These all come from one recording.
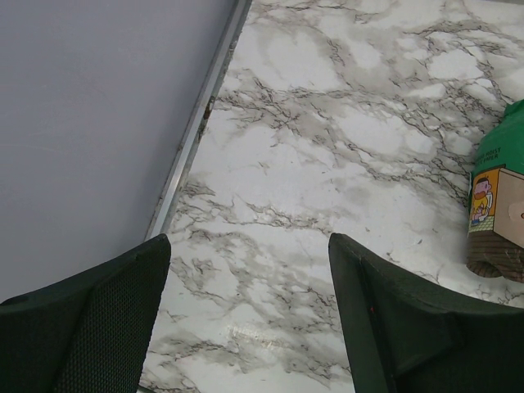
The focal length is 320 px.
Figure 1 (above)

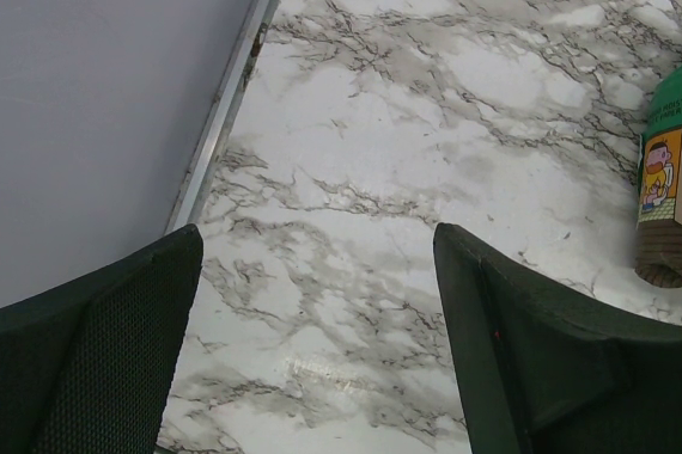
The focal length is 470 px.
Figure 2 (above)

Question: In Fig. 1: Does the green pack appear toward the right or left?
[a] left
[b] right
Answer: b

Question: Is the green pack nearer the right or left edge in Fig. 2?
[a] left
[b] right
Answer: b

